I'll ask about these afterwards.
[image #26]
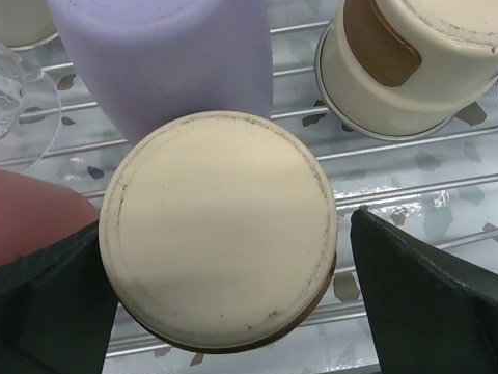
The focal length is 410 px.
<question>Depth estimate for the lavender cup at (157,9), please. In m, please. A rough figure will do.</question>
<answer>About 0.10 m.</answer>
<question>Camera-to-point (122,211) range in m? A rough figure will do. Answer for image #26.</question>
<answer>About 0.11 m.</answer>
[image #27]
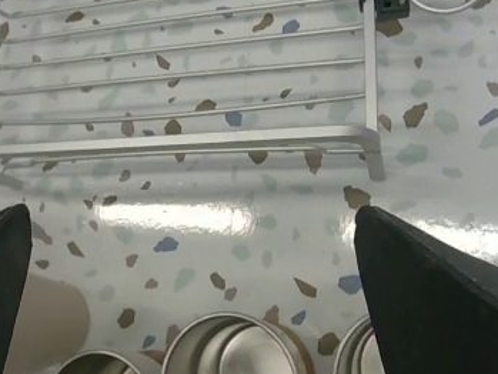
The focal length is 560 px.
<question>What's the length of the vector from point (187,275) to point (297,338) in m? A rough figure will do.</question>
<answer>About 0.09 m.</answer>
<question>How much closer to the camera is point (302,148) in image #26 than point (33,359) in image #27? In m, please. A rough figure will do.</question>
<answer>0.24 m.</answer>
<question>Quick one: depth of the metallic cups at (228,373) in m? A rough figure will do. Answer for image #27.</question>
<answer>About 0.39 m.</answer>
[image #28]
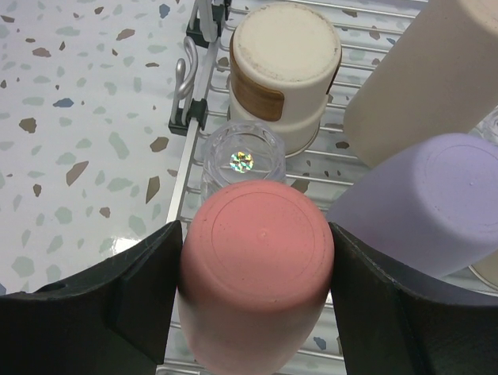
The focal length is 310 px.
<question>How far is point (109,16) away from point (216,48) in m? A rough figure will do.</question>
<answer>About 0.18 m.</answer>
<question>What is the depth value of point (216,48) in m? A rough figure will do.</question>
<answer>About 0.26 m.</answer>
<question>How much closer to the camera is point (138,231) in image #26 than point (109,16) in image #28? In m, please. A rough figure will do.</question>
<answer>0.25 m.</answer>
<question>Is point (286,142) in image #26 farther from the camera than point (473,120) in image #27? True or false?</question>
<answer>False.</answer>
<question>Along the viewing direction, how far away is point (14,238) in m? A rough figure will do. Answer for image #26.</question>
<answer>About 0.12 m.</answer>
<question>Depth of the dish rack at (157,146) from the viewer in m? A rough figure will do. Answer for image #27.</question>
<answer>About 0.33 m.</answer>
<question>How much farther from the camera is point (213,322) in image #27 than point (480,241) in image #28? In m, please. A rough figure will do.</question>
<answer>0.20 m.</answer>
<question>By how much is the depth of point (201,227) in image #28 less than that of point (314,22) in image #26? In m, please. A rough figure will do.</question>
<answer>0.14 m.</answer>
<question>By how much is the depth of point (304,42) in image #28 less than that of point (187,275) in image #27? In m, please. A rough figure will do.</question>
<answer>0.23 m.</answer>
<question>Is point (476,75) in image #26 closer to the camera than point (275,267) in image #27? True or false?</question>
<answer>True.</answer>
